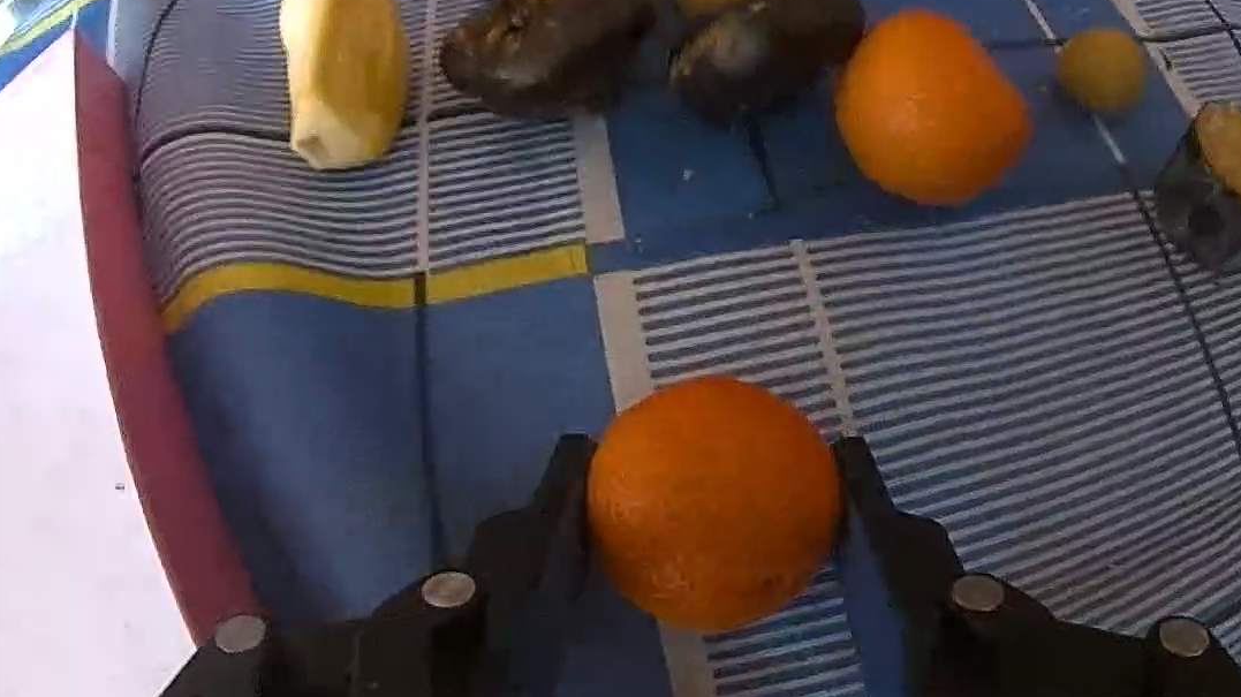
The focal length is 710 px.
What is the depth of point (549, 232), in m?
0.146
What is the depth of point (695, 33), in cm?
13.7
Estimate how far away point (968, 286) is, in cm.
14.4
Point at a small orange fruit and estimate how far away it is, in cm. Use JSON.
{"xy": [711, 483], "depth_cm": 9.1}
